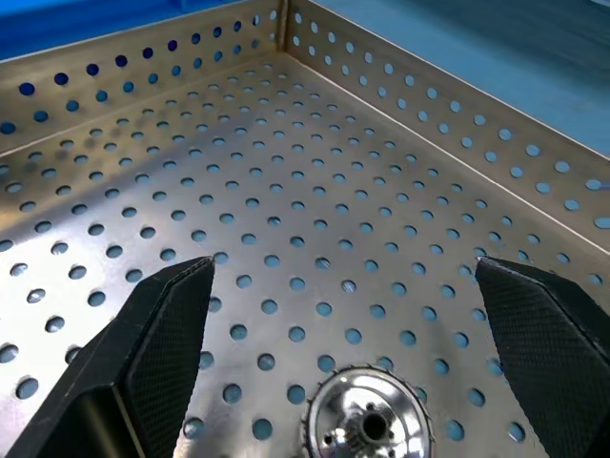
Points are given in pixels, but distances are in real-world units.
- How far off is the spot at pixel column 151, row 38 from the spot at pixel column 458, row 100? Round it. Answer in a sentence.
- I get 7in.
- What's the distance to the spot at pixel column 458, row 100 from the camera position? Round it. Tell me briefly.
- 8in, roughly.
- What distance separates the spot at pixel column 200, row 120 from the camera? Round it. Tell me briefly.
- Roughly 9in.
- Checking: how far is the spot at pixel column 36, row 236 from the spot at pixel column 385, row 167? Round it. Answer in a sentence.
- It's about 7in.
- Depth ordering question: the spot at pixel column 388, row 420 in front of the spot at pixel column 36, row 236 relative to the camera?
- yes
